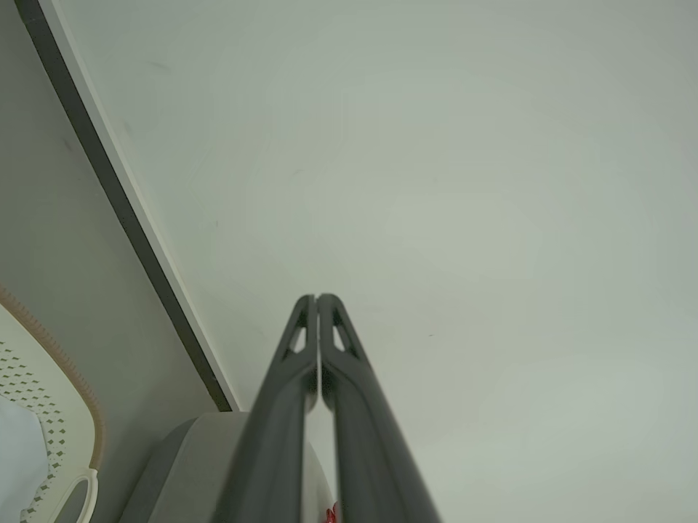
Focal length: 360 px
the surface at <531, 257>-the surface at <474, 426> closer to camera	surface at <531, 257>
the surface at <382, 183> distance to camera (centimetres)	64.2
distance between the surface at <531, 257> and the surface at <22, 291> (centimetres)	85.7
